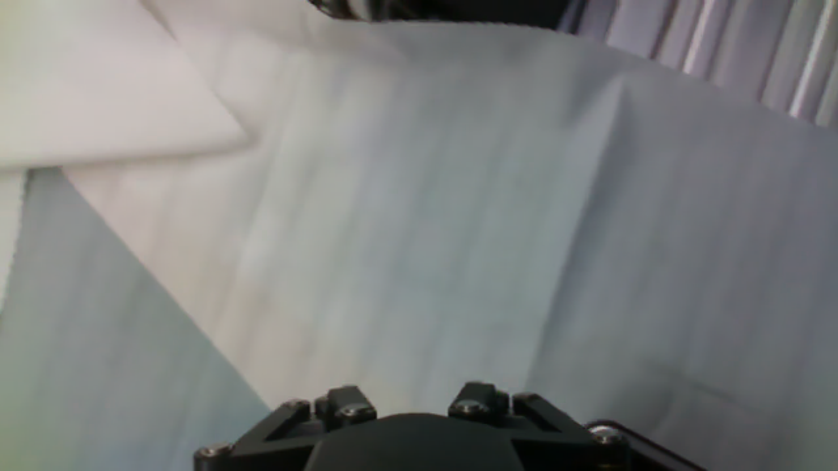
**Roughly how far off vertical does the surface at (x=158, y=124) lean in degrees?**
88°

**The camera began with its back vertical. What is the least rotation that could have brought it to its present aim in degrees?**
89°

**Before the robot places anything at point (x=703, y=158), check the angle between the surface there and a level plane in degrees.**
1°

